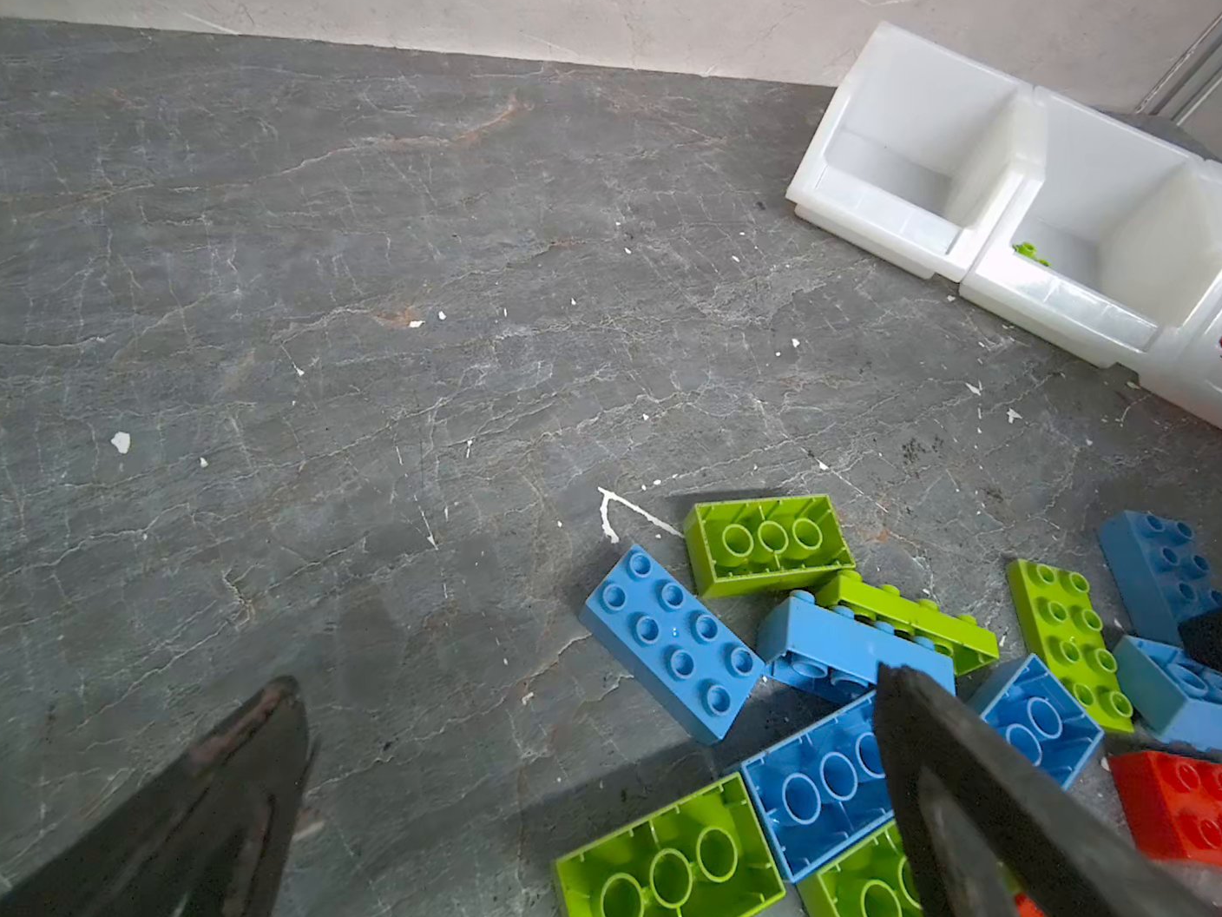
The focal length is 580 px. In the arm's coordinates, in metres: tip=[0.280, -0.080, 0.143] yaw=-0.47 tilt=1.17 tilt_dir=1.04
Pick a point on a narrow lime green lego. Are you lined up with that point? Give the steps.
Narrow lime green lego: pixel (678, 873)
Going straight down, the gripper lands at: (534, 821)
Gap right in the image ≈ 0.043 m
Gap up in the image ≈ -0.013 m
Image right, in the arm's axes = (cos(yaw), sin(yaw)) = (cos(-0.47), sin(-0.47)) = (0.892, -0.453)
Image up, in the arm's axes = (-sin(yaw), cos(yaw)) = (0.453, 0.892)
Move = gap right × image right + gap up × image up = 0.043 × (0.892, -0.453) + (-0.013) × (0.453, 0.892) = (0.032, -0.031) m
New position = tip + move = (0.280, -0.080) + (0.032, -0.031) = (0.312, -0.111) m
Distance to move = √(0.032² + (-0.031)²) = 0.045 m
Lined up (within 0.02 m)? 0.045 ≥ 0.02, so no
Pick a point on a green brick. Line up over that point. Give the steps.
Green brick: pixel (765, 544)
Going straight down, the gripper lands at: (534, 821)
Gap right in the image ≈ 0.092 m
Gap up in the image ≈ 0.092 m
Image right, in the arm's axes = (cos(yaw), sin(yaw)) = (cos(-0.47), sin(-0.47)) = (0.892, -0.453)
Image up, in the arm's axes = (-sin(yaw), cos(yaw)) = (0.453, 0.892)
Move = gap right × image right + gap up × image up = 0.092 × (0.892, -0.453) + 0.092 × (0.453, 0.892) = (0.124, 0.040) m
New position = tip + move = (0.280, -0.080) + (0.124, 0.040) = (0.404, -0.040) m
Distance to move = √(0.124² + 0.040²) = 0.130 m
Lined up before moving (within 0.02 m)? 0.130 ≥ 0.02, so no
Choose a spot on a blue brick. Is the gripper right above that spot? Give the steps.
Blue brick: pixel (683, 656)
Going straight down, the gripper lands at: (534, 821)
Gap right in the image ≈ 0.049 m
Gap up in the image ≈ 0.045 m
Image right, in the arm's axes = (cos(yaw), sin(yaw)) = (cos(-0.47), sin(-0.47)) = (0.892, -0.453)
Image up, in the arm's axes = (-sin(yaw), cos(yaw)) = (0.453, 0.892)
Move = gap right × image right + gap up × image up = 0.049 × (0.892, -0.453) + 0.045 × (0.453, 0.892) = (0.064, 0.018) m
New position = tip + move = (0.280, -0.080) + (0.064, 0.018) = (0.344, -0.062) m
Distance to move = √(0.064² + 0.018²) = 0.066 m
Lined up (within 0.02 m)? 0.066 ≥ 0.02, so no
